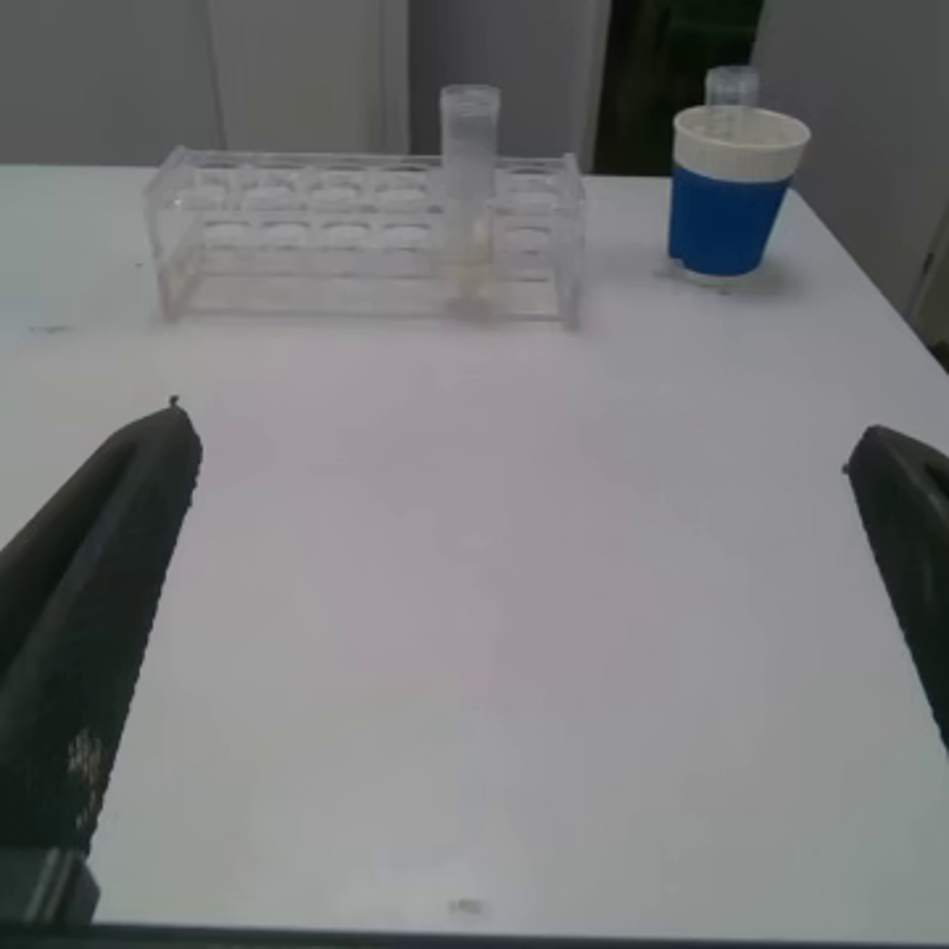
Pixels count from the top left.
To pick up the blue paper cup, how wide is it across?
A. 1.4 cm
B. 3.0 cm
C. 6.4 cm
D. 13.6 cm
C
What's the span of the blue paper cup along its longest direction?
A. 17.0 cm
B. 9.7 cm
B
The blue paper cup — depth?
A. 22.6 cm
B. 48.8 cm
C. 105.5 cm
B
